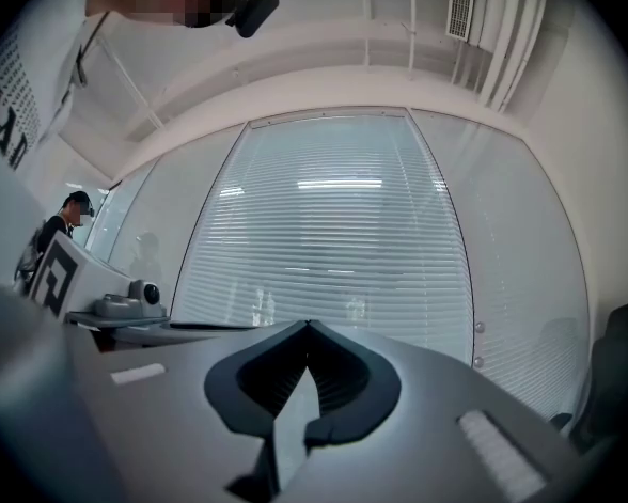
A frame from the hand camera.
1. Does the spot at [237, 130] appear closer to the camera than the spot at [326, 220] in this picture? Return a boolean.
false
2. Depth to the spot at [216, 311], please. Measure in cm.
50.6 centimetres
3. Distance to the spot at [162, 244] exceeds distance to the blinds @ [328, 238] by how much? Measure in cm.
10.5 centimetres
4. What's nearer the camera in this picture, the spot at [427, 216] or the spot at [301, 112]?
the spot at [427, 216]
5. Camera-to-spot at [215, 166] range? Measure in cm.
78.5 centimetres
